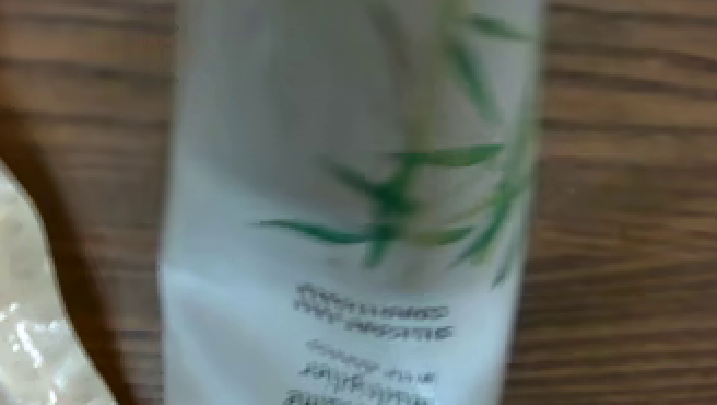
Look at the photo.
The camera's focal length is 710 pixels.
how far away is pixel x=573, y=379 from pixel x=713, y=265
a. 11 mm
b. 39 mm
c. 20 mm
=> b
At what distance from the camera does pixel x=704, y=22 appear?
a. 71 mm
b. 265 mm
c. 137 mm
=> c
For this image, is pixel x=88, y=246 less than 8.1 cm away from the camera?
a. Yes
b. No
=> b
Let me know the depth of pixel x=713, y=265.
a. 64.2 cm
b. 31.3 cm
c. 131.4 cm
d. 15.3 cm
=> d
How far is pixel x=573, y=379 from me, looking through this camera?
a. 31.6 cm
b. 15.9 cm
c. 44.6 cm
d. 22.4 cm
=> b
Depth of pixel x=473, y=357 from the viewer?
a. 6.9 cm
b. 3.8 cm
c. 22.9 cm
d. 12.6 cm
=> d
